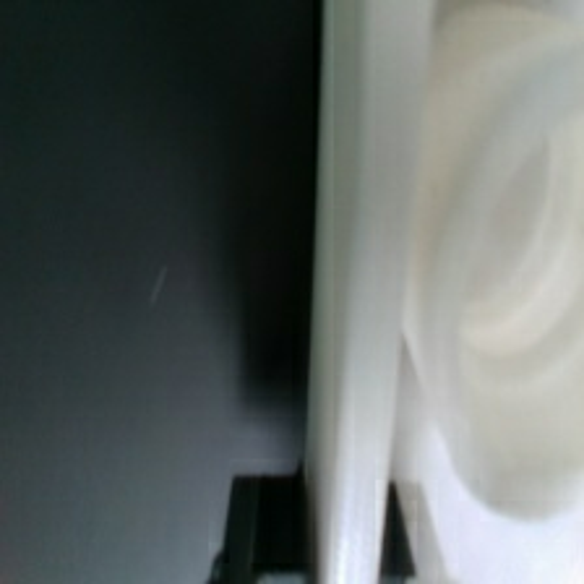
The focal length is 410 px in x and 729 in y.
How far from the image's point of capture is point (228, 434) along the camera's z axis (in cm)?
10.8

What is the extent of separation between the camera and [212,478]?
0.363 ft

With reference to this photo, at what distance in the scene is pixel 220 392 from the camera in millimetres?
105

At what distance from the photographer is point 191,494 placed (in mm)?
111
